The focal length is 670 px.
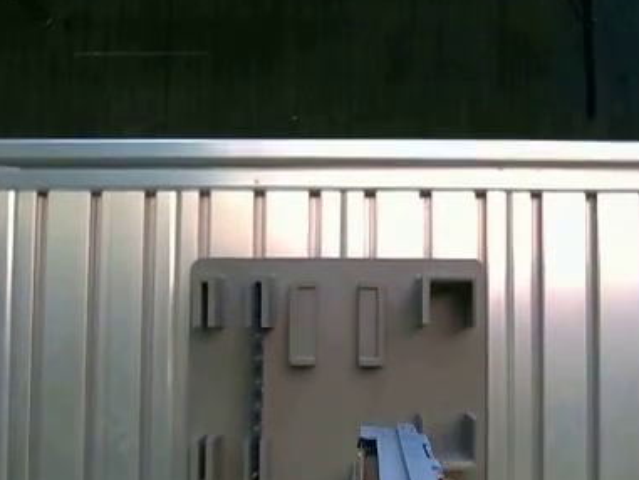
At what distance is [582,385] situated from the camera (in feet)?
1.478

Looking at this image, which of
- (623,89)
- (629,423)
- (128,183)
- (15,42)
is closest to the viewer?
(629,423)

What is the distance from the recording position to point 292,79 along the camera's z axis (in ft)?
4.381

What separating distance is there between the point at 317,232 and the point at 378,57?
925 millimetres

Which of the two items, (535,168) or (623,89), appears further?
(623,89)

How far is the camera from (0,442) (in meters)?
0.472

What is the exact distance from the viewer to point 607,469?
1.445 feet

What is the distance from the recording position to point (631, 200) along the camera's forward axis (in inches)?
18.40

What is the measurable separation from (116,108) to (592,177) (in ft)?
3.551

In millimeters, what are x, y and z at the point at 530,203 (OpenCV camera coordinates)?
(153, -26, 475)

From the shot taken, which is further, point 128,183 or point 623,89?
point 623,89

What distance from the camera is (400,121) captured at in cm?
130.7

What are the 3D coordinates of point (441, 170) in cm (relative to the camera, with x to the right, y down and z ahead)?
(8.8, -4.9, 48.0)

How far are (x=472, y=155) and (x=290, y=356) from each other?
0.192 m

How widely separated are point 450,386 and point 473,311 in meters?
0.060

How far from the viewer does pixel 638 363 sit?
0.450 metres

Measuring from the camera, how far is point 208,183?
0.488 metres
